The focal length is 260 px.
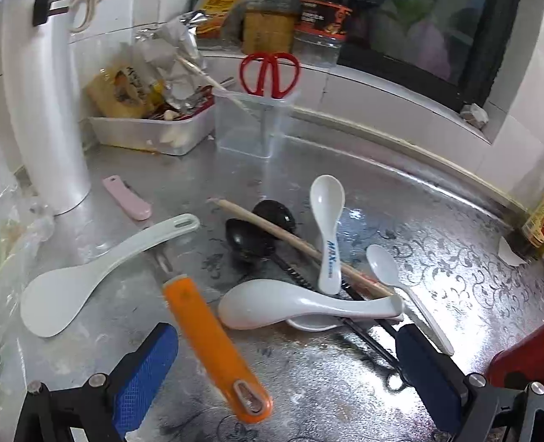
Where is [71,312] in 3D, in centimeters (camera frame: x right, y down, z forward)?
(-16.8, 6.8, 15.5)

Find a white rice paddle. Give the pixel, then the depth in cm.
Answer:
[89, 274], 18.3 cm

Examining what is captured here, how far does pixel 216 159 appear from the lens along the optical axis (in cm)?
33.2

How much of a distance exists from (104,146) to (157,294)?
11.78 inches

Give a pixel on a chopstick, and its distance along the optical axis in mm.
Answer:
(286, 236), 226 mm

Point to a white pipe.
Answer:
[47, 89]

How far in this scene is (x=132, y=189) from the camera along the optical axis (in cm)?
27.1

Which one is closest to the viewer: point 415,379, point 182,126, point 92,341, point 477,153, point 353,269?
point 415,379

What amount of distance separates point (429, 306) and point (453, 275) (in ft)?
0.231

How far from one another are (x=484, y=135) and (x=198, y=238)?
48.2cm

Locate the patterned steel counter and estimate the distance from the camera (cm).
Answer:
(454, 266), 25.1 cm

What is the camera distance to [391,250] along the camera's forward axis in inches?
10.01

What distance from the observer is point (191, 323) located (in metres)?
0.156

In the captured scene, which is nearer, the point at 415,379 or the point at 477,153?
the point at 415,379

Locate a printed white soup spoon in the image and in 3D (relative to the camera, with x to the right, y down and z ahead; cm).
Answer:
(328, 232), at (5.3, 1.0, 23.8)

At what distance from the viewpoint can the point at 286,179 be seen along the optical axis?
1.040 ft

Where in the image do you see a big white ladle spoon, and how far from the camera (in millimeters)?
[303, 303], 165 millimeters

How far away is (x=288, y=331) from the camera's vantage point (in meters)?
0.178

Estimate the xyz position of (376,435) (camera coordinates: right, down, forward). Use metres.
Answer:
(0.072, 0.149, 0.122)

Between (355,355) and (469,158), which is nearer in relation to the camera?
(355,355)

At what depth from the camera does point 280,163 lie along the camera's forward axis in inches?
13.49

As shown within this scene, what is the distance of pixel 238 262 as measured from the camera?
8.56 inches

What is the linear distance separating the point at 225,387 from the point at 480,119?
1.619 ft
